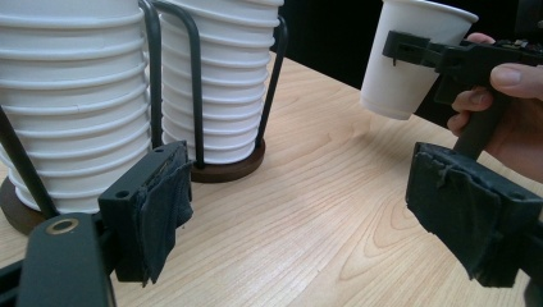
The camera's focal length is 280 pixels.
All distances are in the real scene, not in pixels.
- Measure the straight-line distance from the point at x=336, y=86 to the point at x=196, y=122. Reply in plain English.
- ~36.6 centimeters
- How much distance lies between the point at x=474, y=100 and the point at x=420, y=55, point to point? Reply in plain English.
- It comes to 6.3 centimeters.
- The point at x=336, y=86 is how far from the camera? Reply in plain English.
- Around 51.2 centimeters.
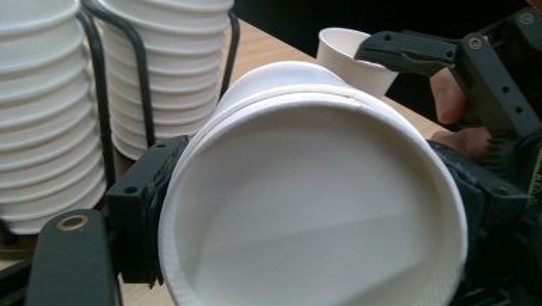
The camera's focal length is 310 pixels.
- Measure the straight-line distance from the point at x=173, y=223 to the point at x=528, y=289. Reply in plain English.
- ~8.2 centimeters
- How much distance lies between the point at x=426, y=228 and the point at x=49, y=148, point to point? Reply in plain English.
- It comes to 17.8 centimeters.
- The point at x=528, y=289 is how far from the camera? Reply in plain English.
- Around 6.8 centimeters.
